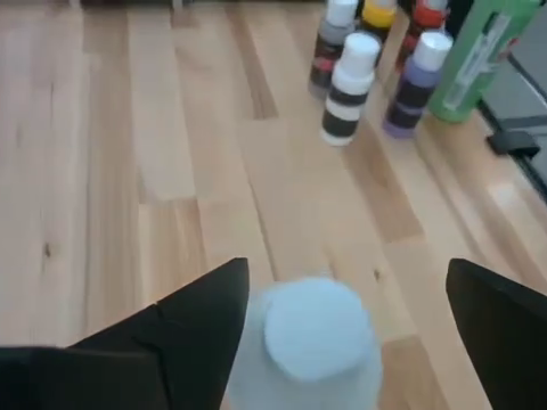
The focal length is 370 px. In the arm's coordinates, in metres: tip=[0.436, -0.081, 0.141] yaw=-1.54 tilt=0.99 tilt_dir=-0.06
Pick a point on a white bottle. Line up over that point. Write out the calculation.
White bottle: at (311, 341)
Where the gripper would land: (307, 383)
Offset right in the picture ≈ -0.014 m
Offset up in the picture ≈ -0.022 m (as if seen from straight overhead; perspective puts the point's pixel above the landing spot)
Picture right, in the arm's axes = (cos(yaw), sin(yaw)) = (cos(-1.54), sin(-1.54)) = (0.031, -1.000)
Picture up, in the arm's axes = (-sin(yaw), cos(yaw)) = (1.000, 0.031)
Move = offset right · picture right + offset up · picture up = -0.014 · (0.031, -1.000) + (-0.022) · (1.000, 0.031) = (-0.022, 0.013) m
Goal = tip + move = (0.436, -0.081) + (-0.022, 0.013) = (0.414, -0.068) m
Length of the move = √((-0.022)² + 0.013²) = 0.026 m
Lined up already (within 0.02 m)? 0.026 ≥ 0.02, so no
